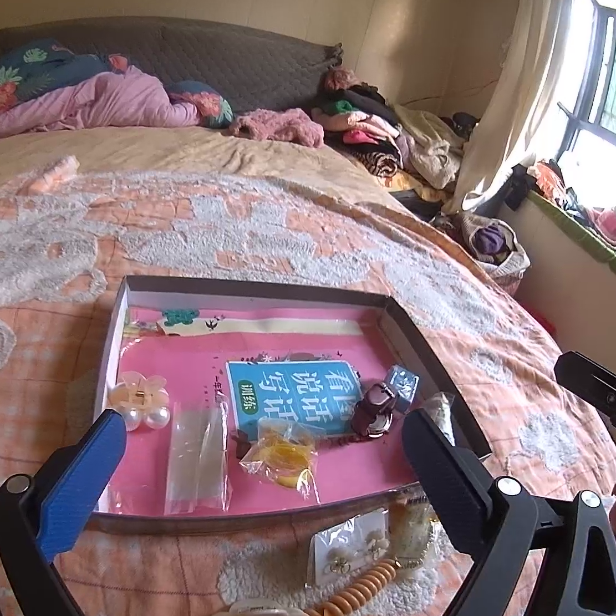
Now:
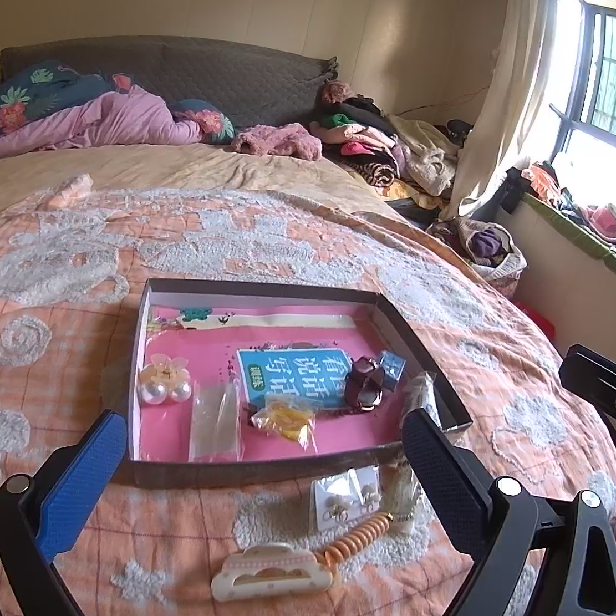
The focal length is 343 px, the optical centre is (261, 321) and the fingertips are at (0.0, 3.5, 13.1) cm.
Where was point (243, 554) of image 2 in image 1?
[229, 615]
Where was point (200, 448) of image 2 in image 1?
[179, 489]
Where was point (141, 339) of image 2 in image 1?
[113, 348]
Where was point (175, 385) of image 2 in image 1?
[150, 410]
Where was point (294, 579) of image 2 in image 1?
out of view
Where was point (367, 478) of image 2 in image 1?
[374, 523]
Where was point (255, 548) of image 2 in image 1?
[243, 613]
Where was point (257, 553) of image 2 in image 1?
out of view
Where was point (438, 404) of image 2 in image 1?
[454, 431]
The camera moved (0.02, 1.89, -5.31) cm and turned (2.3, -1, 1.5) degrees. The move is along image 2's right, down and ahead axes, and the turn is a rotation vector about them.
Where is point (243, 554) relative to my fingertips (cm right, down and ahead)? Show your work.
Match in image 1: (229, 615)
Lens distortion: too large to triangulate
Depth by eye ~ 17.8 cm
Right of the camera ~ -1.1 cm
Down from the camera ~ 14.6 cm
Offset = (right, down, depth) - fingertips = (-1.1, 14.6, 17.8) - (0.0, 3.5, 13.1) = (-1.1, 11.1, 4.7) cm
Between the fingers? no
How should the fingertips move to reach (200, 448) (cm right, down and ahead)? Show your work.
Match in image 1: (179, 489)
Lens distortion: too large to triangulate
Depth by eye ~ 24.0 cm
Right of the camera ~ -4.5 cm
Down from the camera ~ 9.4 cm
Offset = (right, down, depth) - fingertips = (-4.5, 9.4, 24.0) - (0.0, 3.5, 13.1) = (-4.5, 5.9, 10.9) cm
Between the fingers? no
